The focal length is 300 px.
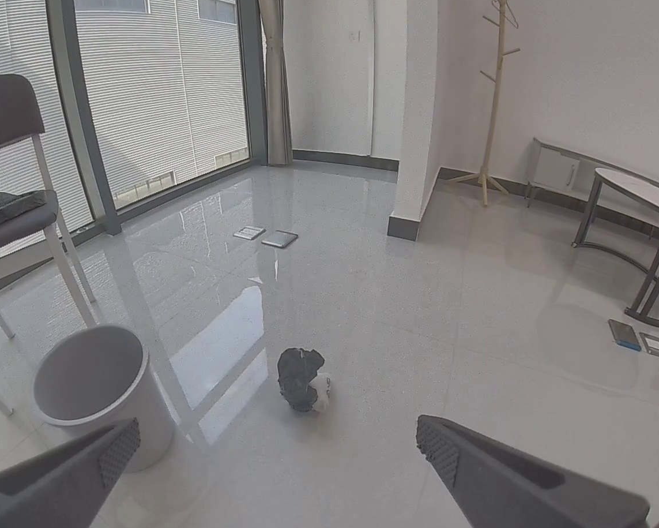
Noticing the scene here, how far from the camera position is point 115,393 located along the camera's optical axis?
0.52 m

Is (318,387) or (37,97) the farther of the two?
(37,97)

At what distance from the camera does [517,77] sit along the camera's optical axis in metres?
1.74

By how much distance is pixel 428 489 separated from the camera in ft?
1.58

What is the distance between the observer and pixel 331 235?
53.66 inches

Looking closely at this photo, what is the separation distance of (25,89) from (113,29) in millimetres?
1056

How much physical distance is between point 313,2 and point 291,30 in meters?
0.30

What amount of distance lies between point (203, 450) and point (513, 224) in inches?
72.83

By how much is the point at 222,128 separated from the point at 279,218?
116.0cm

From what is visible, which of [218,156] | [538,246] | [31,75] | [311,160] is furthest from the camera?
[311,160]

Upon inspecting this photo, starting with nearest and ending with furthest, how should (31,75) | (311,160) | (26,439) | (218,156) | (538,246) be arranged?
(26,439), (31,75), (538,246), (218,156), (311,160)

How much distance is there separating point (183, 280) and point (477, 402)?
1.00 m

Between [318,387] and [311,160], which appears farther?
[311,160]

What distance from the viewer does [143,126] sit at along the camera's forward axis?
1467 millimetres

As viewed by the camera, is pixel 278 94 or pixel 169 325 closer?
pixel 169 325

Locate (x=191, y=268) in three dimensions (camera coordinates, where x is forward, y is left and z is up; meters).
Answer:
(1.075, 0.537, -0.016)

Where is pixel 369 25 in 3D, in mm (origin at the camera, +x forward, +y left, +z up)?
(1943, -372, 1806)

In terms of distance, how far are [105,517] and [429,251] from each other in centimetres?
136.8

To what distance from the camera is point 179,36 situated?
1.50 m

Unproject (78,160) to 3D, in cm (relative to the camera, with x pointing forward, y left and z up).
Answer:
(111.1, 122.6, 54.2)

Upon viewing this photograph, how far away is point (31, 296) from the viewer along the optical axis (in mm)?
822

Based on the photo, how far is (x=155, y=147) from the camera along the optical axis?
1593 millimetres

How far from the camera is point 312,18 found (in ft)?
6.66
